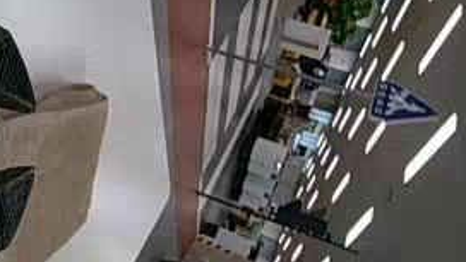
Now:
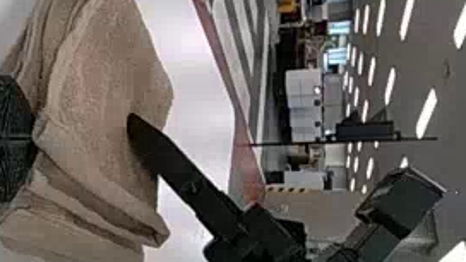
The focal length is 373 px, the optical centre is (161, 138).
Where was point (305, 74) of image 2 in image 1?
[273, 147]
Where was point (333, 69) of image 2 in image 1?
[301, 150]
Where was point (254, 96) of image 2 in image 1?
[219, 149]
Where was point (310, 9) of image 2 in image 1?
[301, 91]
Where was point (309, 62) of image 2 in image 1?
[281, 137]
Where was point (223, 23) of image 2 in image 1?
[217, 74]
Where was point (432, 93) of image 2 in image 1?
[370, 211]
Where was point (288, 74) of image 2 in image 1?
[258, 141]
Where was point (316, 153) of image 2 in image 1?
[255, 220]
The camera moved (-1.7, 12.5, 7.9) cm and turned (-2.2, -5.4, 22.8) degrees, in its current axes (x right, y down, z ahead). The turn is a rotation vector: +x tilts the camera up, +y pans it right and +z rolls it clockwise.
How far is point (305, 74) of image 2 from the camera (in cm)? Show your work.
In image 1: (273, 147)
Lens distortion: small
Without the rotation = (273, 147) rotated by (2.2, 5.4, -22.8) degrees = (304, 80)
Disparity in y = 80 - 74 = 6 px, too small to triangulate
Estimated depth ≈ 776.0 cm
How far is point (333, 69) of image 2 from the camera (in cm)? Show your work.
In image 1: (301, 150)
Lens distortion: small
Without the rotation = (301, 150) rotated by (2.2, 5.4, -22.8) degrees = (333, 72)
Disparity in y = 72 - 69 = 3 px, too small to triangulate
Estimated depth ≈ 773.0 cm
